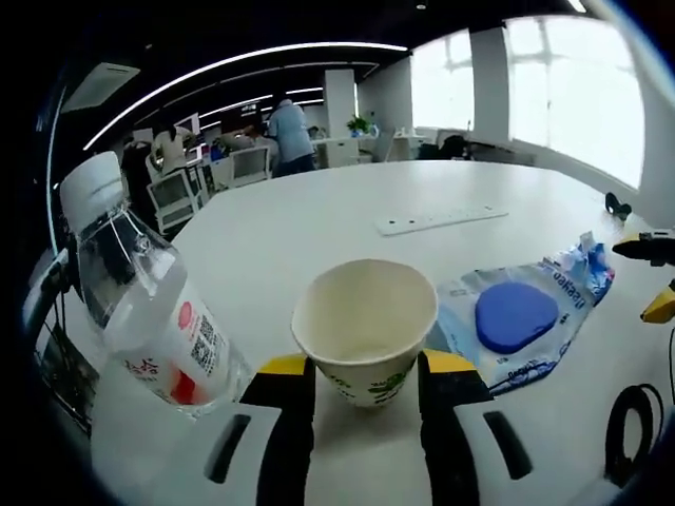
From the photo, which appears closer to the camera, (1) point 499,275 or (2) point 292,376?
(2) point 292,376

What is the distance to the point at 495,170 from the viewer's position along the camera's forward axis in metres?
0.797

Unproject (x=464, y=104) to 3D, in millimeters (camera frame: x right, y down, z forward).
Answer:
(1580, -2313, 2466)

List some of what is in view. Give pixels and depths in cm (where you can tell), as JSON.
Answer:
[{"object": "white table", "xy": [316, 227], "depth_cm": 37.0}, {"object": "clear water bottle", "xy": [148, 306]}, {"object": "black cable", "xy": [633, 432]}, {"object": "white power strip", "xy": [443, 219], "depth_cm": 36.8}, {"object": "white paper cup", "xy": [365, 329], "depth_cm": 13.9}]

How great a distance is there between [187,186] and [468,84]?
3781mm

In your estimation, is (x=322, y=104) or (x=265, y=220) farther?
(x=322, y=104)

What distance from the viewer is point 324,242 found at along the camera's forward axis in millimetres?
323

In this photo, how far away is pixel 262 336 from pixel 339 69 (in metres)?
6.163

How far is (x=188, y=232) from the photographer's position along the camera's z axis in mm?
425

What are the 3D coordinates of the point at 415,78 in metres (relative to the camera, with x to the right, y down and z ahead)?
(1.105, -3.563, 3.217)

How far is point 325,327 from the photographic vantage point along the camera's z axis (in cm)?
12.6

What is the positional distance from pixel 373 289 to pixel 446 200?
15.50 inches

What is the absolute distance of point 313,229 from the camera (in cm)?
36.5

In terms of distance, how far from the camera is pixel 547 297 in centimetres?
17.6

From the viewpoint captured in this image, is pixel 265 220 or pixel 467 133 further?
pixel 467 133

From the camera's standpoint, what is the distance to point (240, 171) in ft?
6.347

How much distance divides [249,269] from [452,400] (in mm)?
285

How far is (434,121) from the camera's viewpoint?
3.244m
